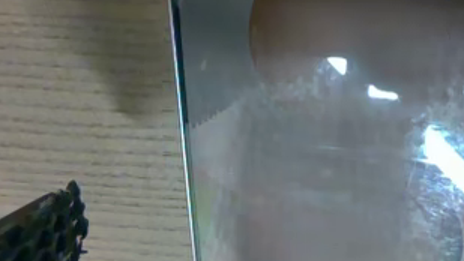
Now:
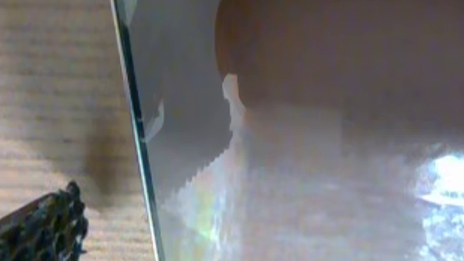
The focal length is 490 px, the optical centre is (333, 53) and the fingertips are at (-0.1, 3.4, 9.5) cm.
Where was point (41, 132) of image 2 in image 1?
[96, 103]
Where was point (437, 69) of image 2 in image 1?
[422, 55]
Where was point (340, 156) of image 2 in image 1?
[343, 123]
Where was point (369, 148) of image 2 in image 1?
[368, 117]
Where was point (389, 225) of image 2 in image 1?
[383, 182]
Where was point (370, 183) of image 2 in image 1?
[368, 146]
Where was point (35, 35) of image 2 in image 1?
[98, 23]
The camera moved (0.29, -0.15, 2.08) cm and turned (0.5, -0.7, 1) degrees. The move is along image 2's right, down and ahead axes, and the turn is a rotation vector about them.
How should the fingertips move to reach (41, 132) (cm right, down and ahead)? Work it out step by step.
Same point in image 1: (96, 103)
Lens distortion: small
Corrected for the turn = (96, 103) rotated by (-0.5, 0.7, -1) degrees = (104, 111)
Disparity in x = 104 − 41 = 63 px
Pixels from centre = 104 − 333 = -229 px
Depth = (focal length × move right − pixels from centre × move ahead) ÷ disparity = (490 × 0.29 − (-229) × 2.08) ÷ 63 = (142.1 − (-476.32)) ÷ 63 = 618.42 ÷ 63 = 9.8 cm
Right of the camera = (x − centre x) × depth ÷ focal length = (41 − 333) × 9.8 ÷ 490 = -5.8 cm
Down from the camera = (y − centre y) × depth ÷ focal length = (132 − 53) × 9.8 ÷ 490 = 1.6 cm
From the fingertips = (right, down, depth) − fingertips = (-5.8, 1.6, 9.8) − (-0.1, 3.4, 9.5) = (-5.7, -1.8, 0.3) cm
Between the fingers? no
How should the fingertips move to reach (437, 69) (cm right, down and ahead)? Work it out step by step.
Same point in image 1: (422, 55)
Lens distortion: small
Corrected for the turn = (422, 55) rotated by (-0.5, 0.7, -1) degrees = (428, 58)
Disparity in y = 58 − 69 = -11 px
Pixels from centre = 58 − 53 = 5 px
Depth = (focal length × move down − pixels from centre × move ahead) ÷ disparity = (490 × (-0.15) − 5 × 2.08) ÷ (-11) = (-73.5 − 10.4) ÷ (-11) = -83.9 ÷ (-11) = 7.6 cm
Right of the camera = (x − centre x) × depth ÷ focal length = (437 − 333) × 7.6 ÷ 490 = 1.6 cm
Down from the camera = (y − centre y) × depth ÷ focal length = (69 − 53) × 7.6 ÷ 490 = 0.2 cm
From the fingertips = (right, down, depth) − fingertips = (1.6, 0.2, 7.6) − (-0.1, 3.4, 9.5) = (1.7, -3.2, -1.9) cm
Between the fingers? no
